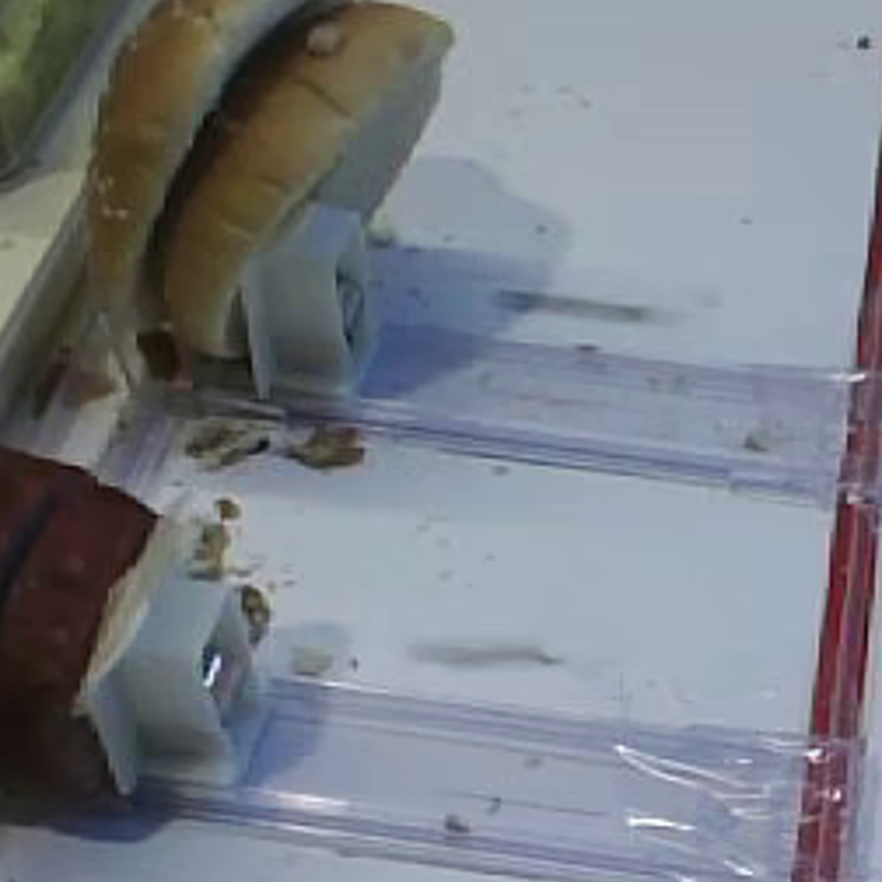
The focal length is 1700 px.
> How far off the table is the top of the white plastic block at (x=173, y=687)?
around 5.6 centimetres
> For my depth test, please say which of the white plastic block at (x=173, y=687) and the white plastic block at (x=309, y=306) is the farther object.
the white plastic block at (x=309, y=306)
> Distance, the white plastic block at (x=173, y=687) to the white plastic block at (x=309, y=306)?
around 10.7 centimetres
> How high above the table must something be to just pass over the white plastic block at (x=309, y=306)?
around 5.4 centimetres
